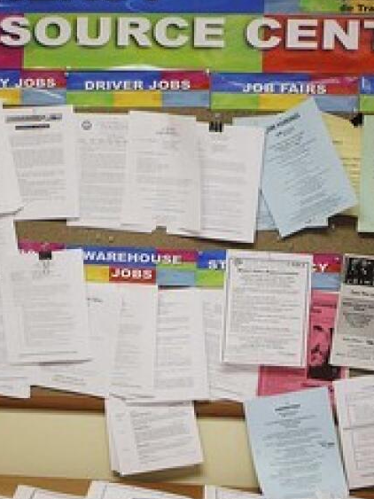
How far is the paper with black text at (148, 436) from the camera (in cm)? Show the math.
Edge pixels: (107, 436), (200, 436)
Physical size ≈ 21.2 cm
Size in pixels = 200 - 107 = 93 px
Focal length ≈ 790 px
Depth = focal length * physical size / size in pixels = 790 * 21.2 / 93 = 180.1 cm
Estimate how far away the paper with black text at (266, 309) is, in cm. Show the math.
Edge pixels: (266, 251), (266, 366)
Physical size ≈ 25.8 cm
Size in pixels = 366 - 251 = 115 px
Depth = focal length * physical size / size in pixels = 790 * 25.8 / 115 = 177.2 cm
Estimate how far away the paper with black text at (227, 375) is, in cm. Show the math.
Edge pixels: (222, 289), (232, 401)
Physical size ≈ 25.6 cm
Size in pixels = sqrt((232 - 222)^2 + (401 - 289)^2) = 112 px
Depth = focal length * physical size / size in pixels = 790 * 25.6 / 112 = 180.6 cm
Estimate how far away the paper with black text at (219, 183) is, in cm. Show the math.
Edge pixels: (227, 125), (215, 240)
Physical size ≈ 25.8 cm
Size in pixels = sqrt((227 - 215)^2 + (240 - 125)^2) = 116 px
Depth = focal length * physical size / size in pixels = 790 * 25.8 / 116 = 175.7 cm
